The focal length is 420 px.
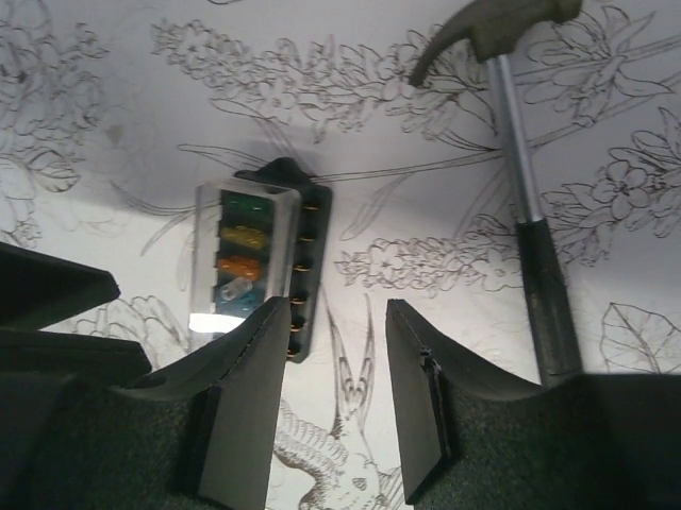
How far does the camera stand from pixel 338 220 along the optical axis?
20.5 centimetres

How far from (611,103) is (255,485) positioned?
0.176 m

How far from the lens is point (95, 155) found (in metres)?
0.249

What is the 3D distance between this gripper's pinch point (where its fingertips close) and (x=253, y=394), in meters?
0.063

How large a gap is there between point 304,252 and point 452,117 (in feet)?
0.293

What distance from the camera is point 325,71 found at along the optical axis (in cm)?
19.1

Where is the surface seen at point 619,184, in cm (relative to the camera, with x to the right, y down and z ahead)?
(10.8, -2.9, 16.2)

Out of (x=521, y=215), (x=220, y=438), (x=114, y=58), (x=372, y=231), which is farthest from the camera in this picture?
(x=114, y=58)

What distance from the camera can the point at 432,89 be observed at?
17.7 centimetres

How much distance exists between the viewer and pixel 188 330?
0.255 metres

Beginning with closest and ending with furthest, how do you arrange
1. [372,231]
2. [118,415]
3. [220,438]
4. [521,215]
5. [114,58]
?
[118,415] < [220,438] < [521,215] < [372,231] < [114,58]

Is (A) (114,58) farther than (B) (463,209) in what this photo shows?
Yes

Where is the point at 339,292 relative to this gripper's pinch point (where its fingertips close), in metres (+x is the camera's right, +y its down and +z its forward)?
(0.004, 0.000, 0.065)

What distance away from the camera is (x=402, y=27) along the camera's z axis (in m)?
0.176

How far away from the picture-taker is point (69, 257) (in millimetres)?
276

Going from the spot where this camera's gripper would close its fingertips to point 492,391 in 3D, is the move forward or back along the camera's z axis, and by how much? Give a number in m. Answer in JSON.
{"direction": "back", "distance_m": 0.079}

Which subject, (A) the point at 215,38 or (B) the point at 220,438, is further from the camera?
(A) the point at 215,38

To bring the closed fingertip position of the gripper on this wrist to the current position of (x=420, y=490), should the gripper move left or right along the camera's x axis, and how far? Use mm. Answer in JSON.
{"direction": "right", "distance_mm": 21}

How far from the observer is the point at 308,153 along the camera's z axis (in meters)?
0.203

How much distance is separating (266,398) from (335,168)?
0.410 feet

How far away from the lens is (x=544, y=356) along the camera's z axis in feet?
0.577

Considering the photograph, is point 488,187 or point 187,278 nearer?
point 488,187

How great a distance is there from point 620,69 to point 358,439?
0.210 m

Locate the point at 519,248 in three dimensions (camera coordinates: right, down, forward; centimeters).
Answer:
(7.3, -0.4, 17.3)

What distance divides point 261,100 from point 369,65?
5.6cm

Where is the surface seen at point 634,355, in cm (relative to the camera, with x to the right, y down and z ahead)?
(12.3, 4.1, 17.4)

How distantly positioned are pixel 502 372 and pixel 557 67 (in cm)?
13.4
